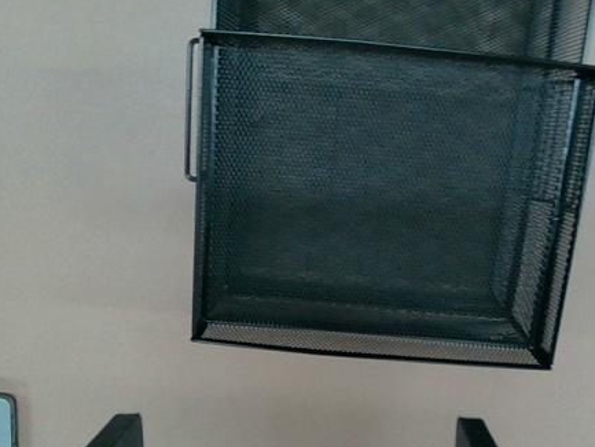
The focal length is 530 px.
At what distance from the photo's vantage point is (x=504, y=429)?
0.524 meters

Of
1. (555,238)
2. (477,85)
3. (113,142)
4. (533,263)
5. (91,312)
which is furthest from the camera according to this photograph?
(91,312)

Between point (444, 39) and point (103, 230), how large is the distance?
0.356 metres

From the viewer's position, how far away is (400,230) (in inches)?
19.28

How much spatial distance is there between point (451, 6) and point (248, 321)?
1.030 ft

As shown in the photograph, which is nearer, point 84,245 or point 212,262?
point 212,262

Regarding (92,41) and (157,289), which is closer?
(92,41)

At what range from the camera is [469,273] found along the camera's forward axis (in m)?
0.493

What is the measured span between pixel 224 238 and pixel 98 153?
191 mm

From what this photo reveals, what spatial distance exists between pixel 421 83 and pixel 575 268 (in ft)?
0.758

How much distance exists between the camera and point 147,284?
0.520 m

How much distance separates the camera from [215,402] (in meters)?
0.539

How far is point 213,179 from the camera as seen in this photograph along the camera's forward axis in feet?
1.189

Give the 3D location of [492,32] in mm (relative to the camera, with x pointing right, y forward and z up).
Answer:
(170, 452, 166)

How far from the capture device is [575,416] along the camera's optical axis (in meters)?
0.516

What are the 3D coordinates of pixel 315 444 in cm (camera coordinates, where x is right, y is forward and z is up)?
(1.8, 54.0, -22.7)

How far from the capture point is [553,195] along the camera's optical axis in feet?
1.198

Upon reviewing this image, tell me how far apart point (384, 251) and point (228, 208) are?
17.8 cm

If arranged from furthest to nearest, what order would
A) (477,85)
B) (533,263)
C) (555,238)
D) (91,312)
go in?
(91,312)
(477,85)
(533,263)
(555,238)

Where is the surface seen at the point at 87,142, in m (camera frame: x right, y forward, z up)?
(-0.190, 0.499, 0.073)

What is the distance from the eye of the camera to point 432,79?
1.522 feet

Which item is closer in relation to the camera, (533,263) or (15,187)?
(533,263)

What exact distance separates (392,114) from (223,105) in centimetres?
17.7
